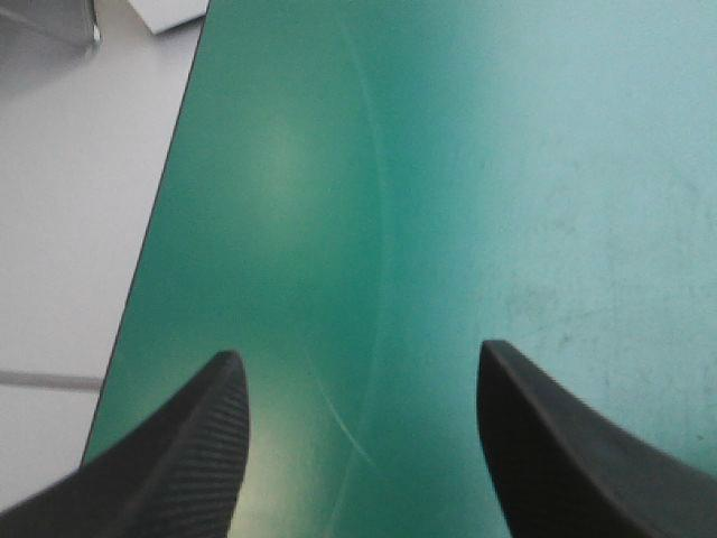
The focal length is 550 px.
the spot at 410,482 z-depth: 35.7 cm.
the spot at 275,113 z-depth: 48.4 cm.
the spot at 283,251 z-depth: 43.3 cm.
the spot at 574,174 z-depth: 41.0 cm.
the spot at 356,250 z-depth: 42.1 cm.
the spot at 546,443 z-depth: 8.1 cm.
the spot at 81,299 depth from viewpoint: 45.6 cm.
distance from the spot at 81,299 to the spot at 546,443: 45.1 cm.
